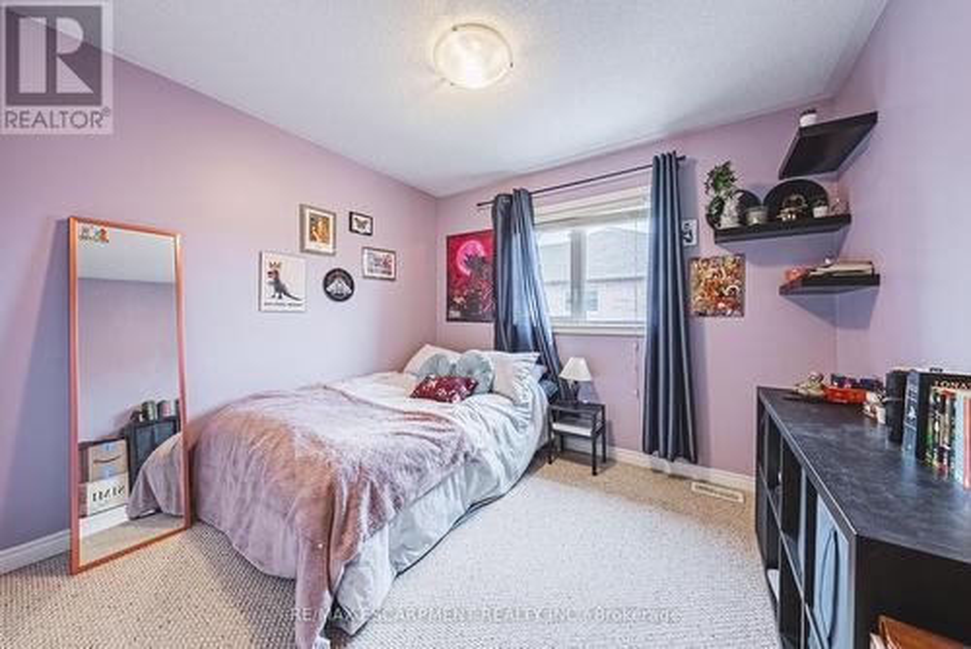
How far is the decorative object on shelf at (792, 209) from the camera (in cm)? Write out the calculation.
Opposite edges: (781, 207), (806, 207)
Actual size ≈ 14.7 cm
Apparent size = 806 - 781 = 25 px
Focal length ≈ 360 px
Distance = focal length * actual size / apparent size = 360 * 14.7 / 25 = 211.7 cm
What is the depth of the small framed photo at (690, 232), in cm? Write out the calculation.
Opposite edges: (689, 218), (689, 246)
Actual size ≈ 19.8 cm
Apparent size = 246 - 218 = 28 px
Distance = focal length * actual size / apparent size = 360 * 19.8 / 28 = 254.6 cm
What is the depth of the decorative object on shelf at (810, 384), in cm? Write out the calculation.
Opposite edges: (793, 386), (824, 386)
Actual size ≈ 14.1 cm
Apparent size = 824 - 793 = 31 px
Distance = focal length * actual size / apparent size = 360 * 14.1 / 31 = 163.7 cm
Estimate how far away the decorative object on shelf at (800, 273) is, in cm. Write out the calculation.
Opposite edges: (784, 277), (813, 267)
Actual size ≈ 16.5 cm
Apparent size = sqrt((813 - 784)^2 + (277 - 267)^2) = 31 px
Distance = focal length * actual size / apparent size = 360 * 16.5 / 31 = 191.6 cm
